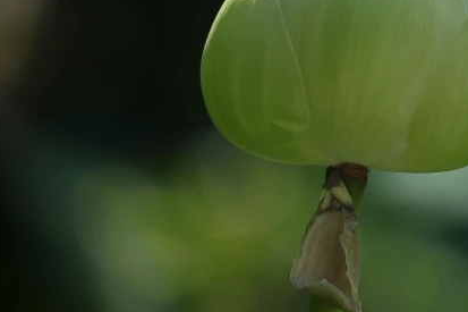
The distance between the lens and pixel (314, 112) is 35.2 cm.
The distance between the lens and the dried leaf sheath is 35.7 cm.
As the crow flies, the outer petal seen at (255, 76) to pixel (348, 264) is 5.1 cm.
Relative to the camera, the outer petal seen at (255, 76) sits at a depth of 35.4 cm.
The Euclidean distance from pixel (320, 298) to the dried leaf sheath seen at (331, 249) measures 1.6 cm.
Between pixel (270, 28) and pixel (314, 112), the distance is 2.3 cm.
